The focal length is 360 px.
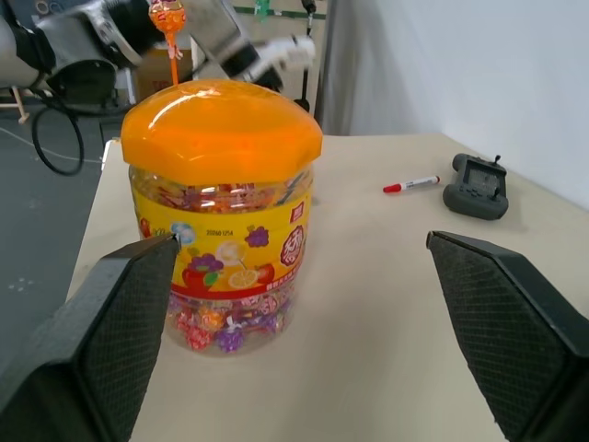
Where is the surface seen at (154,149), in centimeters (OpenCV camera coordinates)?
(-8.0, -4.3, 22.0)

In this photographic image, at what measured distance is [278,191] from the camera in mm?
249

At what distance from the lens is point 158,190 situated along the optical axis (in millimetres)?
241

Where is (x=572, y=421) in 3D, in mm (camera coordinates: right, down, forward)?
(45, 32, 57)

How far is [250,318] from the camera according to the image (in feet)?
0.973

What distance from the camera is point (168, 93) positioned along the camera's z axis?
0.839 feet

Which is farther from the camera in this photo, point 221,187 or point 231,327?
point 231,327

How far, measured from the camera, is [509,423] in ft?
0.222

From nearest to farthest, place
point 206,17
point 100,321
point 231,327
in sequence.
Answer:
point 100,321
point 231,327
point 206,17

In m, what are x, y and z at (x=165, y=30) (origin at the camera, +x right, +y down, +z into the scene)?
(-0.095, -0.149, 0.283)

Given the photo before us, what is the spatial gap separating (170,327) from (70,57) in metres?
0.260

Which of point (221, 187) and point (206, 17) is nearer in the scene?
point (221, 187)

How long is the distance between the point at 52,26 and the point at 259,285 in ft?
0.954

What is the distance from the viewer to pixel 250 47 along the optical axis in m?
0.405

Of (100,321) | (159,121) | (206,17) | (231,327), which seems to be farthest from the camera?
(206,17)

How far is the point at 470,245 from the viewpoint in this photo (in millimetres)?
84

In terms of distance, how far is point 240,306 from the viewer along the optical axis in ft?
0.928

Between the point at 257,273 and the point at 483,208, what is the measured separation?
0.417 m

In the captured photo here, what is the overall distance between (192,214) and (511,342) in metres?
0.197

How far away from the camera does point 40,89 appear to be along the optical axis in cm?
33.7

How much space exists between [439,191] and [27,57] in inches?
22.42

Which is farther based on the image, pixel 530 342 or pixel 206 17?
pixel 206 17

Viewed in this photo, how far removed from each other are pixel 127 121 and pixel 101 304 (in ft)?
0.688
